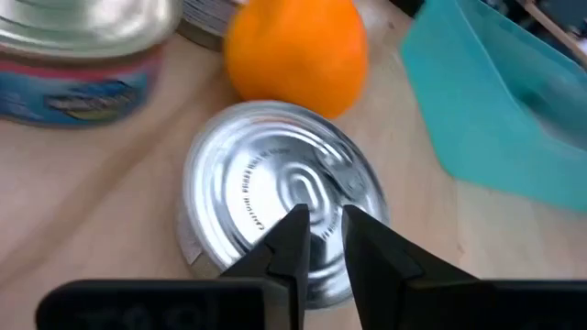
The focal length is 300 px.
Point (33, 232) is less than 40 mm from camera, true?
No.
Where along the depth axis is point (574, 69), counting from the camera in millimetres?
321 mm.
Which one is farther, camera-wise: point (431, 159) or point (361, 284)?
Point (431, 159).
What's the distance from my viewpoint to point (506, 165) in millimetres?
208 mm.
